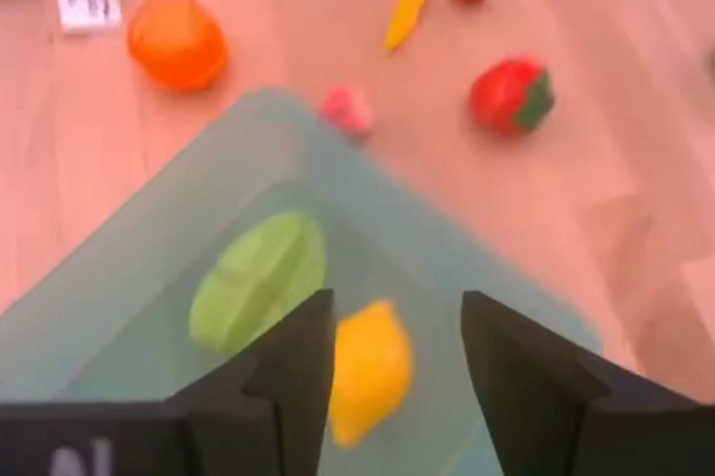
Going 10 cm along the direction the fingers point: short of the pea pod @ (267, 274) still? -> no
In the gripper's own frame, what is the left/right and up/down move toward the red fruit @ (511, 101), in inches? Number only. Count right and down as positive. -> +2.7, -1.6
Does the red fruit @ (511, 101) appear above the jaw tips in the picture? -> yes
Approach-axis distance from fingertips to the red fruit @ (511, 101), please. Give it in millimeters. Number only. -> 151
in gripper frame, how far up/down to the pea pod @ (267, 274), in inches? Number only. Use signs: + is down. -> +0.9
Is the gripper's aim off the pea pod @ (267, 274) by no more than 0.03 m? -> no
